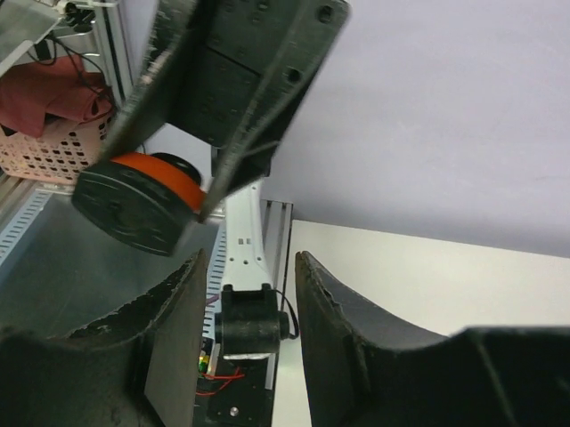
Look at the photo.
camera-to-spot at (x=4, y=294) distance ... 56.0 centimeters
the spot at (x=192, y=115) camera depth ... 22.2 centimeters
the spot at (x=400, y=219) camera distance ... 77.5 centimeters
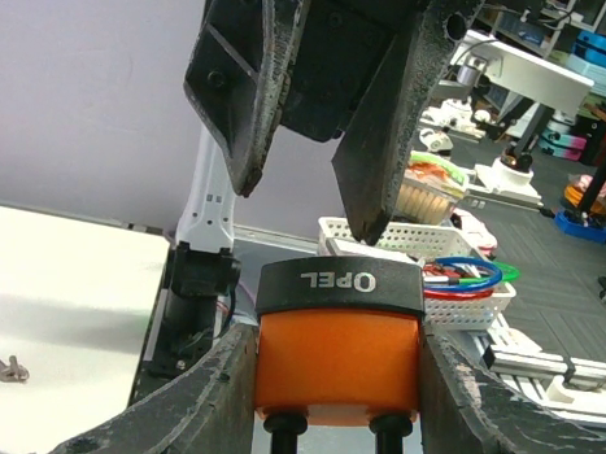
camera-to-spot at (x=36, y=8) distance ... 85.0 centimeters
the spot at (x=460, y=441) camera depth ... 8.7 centimeters
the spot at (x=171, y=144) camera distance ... 95.8 centimeters
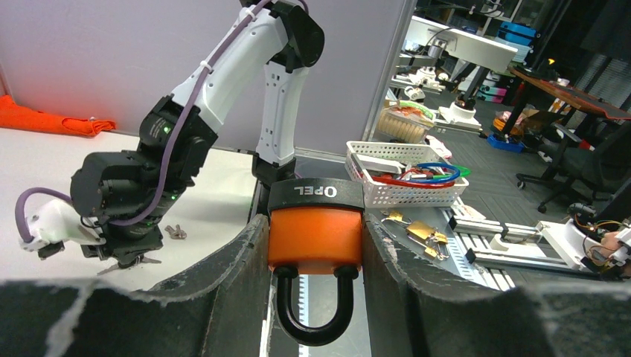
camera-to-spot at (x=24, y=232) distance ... 35.9 centimeters
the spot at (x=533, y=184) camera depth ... 310.4 centimeters
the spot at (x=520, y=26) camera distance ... 394.3 centimeters
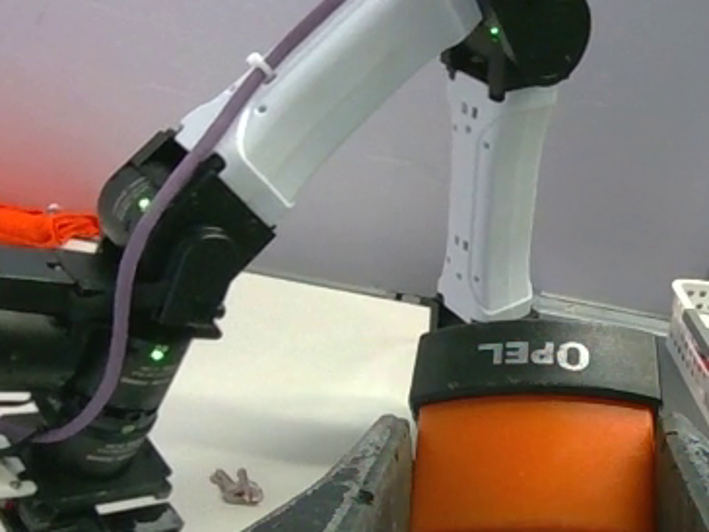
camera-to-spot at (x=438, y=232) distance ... 101.2 centimeters
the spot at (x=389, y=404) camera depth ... 79.1 centimeters
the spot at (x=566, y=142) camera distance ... 92.4 centimeters
